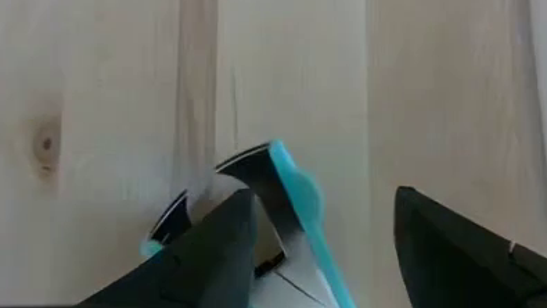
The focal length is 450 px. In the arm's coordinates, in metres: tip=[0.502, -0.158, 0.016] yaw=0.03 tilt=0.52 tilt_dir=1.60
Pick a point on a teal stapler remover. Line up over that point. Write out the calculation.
Teal stapler remover: pixel (292, 211)
Spot straight below the gripper: (329, 212)
Gap right in the picture ≈ -0.011 m
Gap up in the picture ≈ 0.000 m
Picture right, in the arm's axes = (cos(yaw), sin(yaw)) = (cos(0.03), sin(0.03)) = (1.000, 0.030)
Picture up, in the arm's axes = (-sin(yaw), cos(yaw)) = (-0.030, 1.000)
Move = gap right × picture right + gap up × picture up = -0.011 × (1.000, 0.030) + 0.000 × (-0.030, 1.000) = (-0.011, 0.000) m
Target = tip + move = (0.502, -0.158) + (-0.011, 0.000) = (0.491, -0.158) m
Distance to move = √((-0.011)² + 0.000²) = 0.011 m
Lined up before the move (within 0.02 m)? 0.011 < 0.02, so yes
